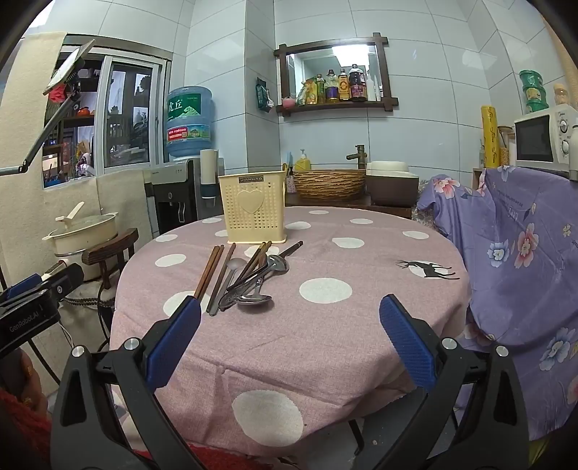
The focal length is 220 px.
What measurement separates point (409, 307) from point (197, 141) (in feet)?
3.685

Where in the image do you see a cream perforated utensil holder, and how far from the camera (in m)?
(254, 208), 0.464 m

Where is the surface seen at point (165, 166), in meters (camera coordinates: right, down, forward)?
(-0.619, -0.334, 0.954)

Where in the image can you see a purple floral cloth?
(523, 260)

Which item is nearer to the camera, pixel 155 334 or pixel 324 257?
pixel 155 334

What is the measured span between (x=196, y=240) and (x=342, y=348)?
461mm

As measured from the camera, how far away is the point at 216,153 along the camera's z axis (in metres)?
0.956

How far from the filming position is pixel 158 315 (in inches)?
9.19

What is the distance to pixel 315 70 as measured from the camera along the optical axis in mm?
1170

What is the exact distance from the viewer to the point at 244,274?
1.133 ft

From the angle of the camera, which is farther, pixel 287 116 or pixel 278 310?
pixel 287 116

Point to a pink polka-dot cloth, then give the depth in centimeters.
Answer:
(325, 336), 20.3 centimeters

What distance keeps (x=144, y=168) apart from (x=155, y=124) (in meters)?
0.284

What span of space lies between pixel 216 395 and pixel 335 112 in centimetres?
143.6

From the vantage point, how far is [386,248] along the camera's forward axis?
0.420 m

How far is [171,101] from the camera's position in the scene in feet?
2.899

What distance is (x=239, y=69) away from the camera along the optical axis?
959mm

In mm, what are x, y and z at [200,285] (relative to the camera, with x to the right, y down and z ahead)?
(-133, 77, 307)

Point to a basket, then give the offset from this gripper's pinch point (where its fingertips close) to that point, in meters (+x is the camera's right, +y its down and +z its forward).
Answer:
[328, 184], offset (0.171, -0.251, 0.824)

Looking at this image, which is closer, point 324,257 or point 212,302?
point 212,302

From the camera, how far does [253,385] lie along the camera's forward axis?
0.525ft
